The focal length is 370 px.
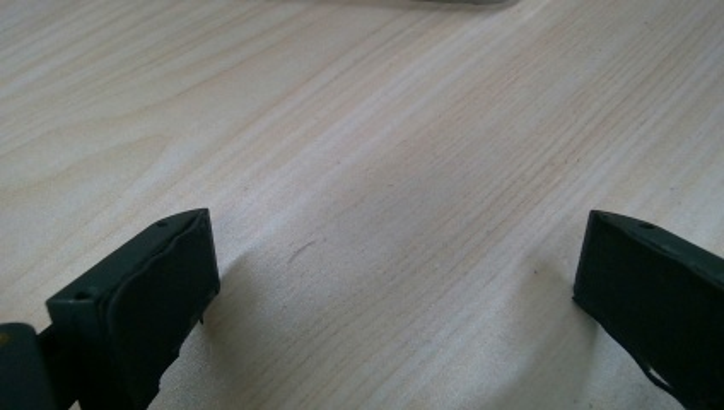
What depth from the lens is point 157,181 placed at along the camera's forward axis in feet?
0.37

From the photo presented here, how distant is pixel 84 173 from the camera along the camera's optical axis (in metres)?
0.11

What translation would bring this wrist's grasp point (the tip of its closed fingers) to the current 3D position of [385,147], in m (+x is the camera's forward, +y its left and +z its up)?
(0.004, 0.002, 0.026)

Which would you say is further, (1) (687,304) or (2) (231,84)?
(2) (231,84)

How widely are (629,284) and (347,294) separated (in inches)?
2.45

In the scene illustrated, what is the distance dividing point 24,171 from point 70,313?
0.296 ft

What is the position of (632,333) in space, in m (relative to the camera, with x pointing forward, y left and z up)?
(0.072, -0.053, -0.025)

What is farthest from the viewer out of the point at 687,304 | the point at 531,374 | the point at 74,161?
the point at 74,161

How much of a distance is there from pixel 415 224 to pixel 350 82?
0.06 m

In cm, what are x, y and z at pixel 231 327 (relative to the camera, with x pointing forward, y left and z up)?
(9.4, 3.3, -3.1)

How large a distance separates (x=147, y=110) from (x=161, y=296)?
8.3cm

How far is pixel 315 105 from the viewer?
0.12m

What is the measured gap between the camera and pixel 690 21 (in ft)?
0.46

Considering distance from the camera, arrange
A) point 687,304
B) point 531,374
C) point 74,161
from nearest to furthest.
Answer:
1. point 687,304
2. point 531,374
3. point 74,161

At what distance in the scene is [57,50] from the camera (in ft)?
0.45

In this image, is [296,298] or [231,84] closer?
[296,298]

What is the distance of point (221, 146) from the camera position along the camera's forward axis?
4.63 inches

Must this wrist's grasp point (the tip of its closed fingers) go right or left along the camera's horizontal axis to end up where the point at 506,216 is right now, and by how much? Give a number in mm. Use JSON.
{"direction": "right", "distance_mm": 32}

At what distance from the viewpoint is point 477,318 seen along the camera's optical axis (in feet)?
0.31

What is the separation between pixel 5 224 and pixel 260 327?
0.270 feet

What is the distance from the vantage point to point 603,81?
0.421 feet

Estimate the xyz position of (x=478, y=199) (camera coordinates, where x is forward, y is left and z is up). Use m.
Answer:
(0.109, -0.034, 0.002)

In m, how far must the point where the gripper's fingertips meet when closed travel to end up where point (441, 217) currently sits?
0.01

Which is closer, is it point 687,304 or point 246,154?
point 687,304

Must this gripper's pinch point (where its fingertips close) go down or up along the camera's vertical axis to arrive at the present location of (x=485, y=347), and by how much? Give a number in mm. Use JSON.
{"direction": "down", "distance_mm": 28}

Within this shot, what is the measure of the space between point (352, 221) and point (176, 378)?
59 mm

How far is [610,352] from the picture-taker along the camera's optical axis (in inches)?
3.57
